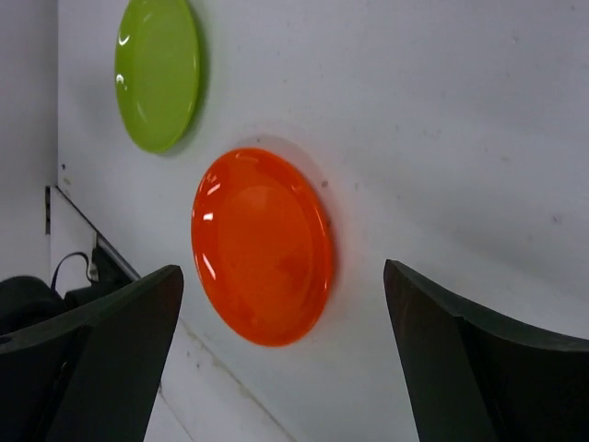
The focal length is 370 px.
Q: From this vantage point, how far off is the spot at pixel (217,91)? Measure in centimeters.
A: About 30.3 centimeters from the camera.
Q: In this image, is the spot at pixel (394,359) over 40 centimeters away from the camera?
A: No.
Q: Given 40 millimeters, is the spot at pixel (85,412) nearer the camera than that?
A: No.
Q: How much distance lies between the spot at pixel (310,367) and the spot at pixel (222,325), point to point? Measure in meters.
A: 0.105 meters or so.
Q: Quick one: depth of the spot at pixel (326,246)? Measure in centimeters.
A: Roughly 23.4 centimeters from the viewpoint.
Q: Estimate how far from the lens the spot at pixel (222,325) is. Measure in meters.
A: Roughly 0.338 meters.
